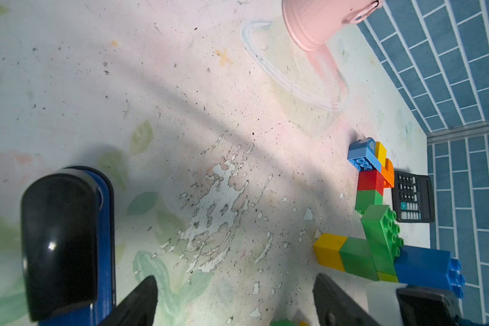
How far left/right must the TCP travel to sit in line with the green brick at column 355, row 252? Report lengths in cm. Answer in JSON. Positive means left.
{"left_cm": -14.9}
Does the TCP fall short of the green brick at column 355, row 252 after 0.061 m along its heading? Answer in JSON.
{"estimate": true}
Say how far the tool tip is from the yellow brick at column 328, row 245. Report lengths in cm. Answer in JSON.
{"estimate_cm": 21.5}
